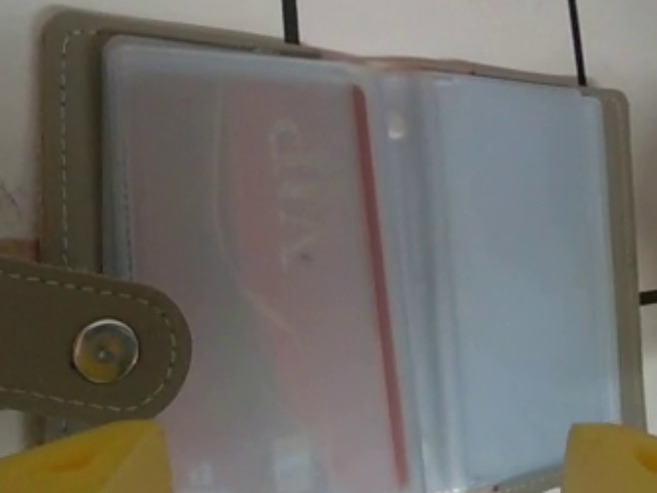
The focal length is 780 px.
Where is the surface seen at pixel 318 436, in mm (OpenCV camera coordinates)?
(-2, 36, 155)

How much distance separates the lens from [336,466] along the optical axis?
0.157 metres

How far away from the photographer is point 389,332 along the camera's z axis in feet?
0.547

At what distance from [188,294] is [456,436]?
7.1cm

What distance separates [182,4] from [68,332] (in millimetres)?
72

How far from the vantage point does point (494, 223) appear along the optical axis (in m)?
0.186

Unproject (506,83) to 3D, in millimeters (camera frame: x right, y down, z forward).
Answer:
(45, -41, 192)

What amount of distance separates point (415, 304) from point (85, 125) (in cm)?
7.8

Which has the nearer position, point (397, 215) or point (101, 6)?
point (101, 6)

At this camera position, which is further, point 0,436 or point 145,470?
point 0,436

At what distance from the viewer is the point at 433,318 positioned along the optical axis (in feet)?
0.569

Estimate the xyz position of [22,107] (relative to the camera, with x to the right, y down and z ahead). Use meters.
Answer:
(-0.054, -0.025, 0.137)

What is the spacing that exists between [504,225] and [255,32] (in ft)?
0.245

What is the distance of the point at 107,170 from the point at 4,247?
2.1 centimetres

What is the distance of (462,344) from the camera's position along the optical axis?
0.178 meters

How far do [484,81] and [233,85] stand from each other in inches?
2.70

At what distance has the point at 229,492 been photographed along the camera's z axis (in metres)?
0.144

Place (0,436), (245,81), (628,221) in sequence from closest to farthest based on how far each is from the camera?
(0,436) < (245,81) < (628,221)

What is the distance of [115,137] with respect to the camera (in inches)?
5.44

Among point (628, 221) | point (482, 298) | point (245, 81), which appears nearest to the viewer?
point (245, 81)

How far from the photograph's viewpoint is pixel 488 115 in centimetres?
18.7

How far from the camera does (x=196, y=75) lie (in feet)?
0.481
